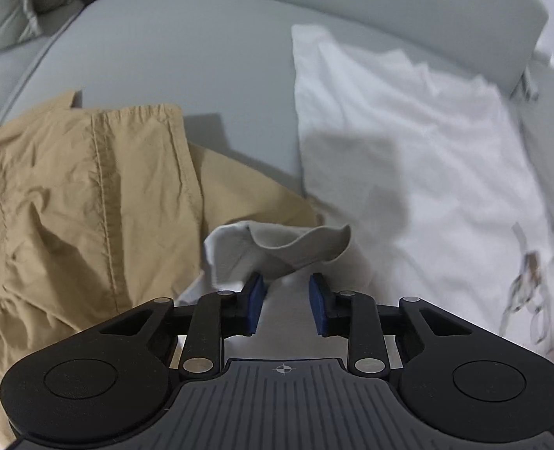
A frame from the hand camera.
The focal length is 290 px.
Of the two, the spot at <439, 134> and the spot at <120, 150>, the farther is the spot at <439, 134>.
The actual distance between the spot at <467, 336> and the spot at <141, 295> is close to 14.9 centimetres.
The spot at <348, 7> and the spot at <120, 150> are 43.3 centimetres apart.
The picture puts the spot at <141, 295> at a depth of 14.2 centimetres.
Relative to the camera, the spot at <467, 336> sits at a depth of 6.4 centimetres.
